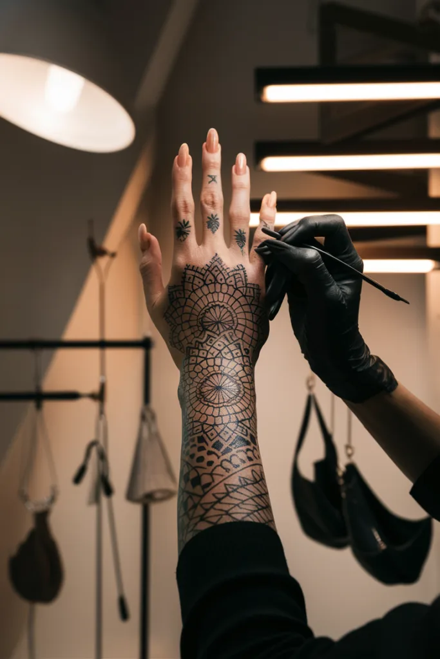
The segment joining the black hanging pouch at pixel (319, 490) and the tattoo pen at pixel (346, 265) has a length of twenty-six inches.
For the tattoo pen at pixel (346, 265) versus the hanging pendant object at pixel (150, 465), closer to the camera is the tattoo pen.
The distance from the camera to the black nitrile glove at pixel (325, 306) is twenty-three inches.
Of the two, the point at (0, 492) and the black hanging pouch at pixel (319, 490), the one nearest the camera is the black hanging pouch at pixel (319, 490).
The distance from the camera to the point at (173, 314) is twenty-four inches.
